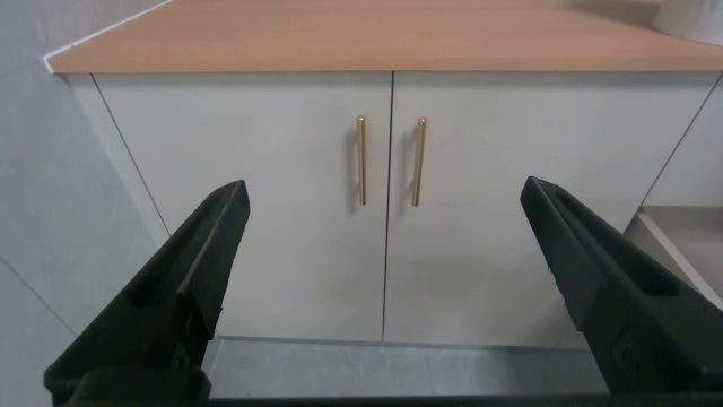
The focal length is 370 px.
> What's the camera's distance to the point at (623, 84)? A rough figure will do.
45 centimetres
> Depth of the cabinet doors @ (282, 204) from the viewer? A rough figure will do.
61 centimetres
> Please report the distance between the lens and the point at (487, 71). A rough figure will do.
45 centimetres
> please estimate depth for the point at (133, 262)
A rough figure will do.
64 centimetres
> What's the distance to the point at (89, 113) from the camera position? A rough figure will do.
52 centimetres
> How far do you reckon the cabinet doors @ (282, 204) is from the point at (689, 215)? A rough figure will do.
66 centimetres
